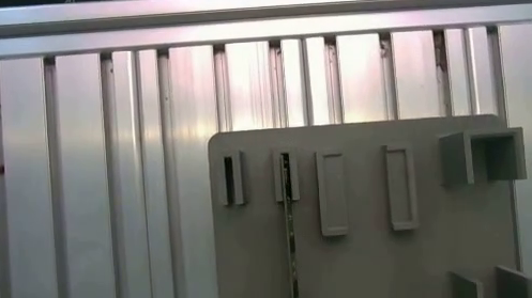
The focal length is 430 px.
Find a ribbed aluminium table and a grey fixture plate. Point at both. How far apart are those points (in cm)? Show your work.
Ribbed aluminium table: at (89, 228), depth ≈ 29.2 cm
Grey fixture plate: at (366, 280), depth ≈ 29.0 cm
Difference in the image plane ≈ 19.5 cm
Depth difference = 29.2 − 29.0 = 0.2 cm
Total distance = √(difference in the image plane² + depth difference²) = √(19.5² + 0.2²) = 19.5 cm
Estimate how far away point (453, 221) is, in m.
0.294
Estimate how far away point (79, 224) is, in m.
0.292
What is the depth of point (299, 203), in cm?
29.0
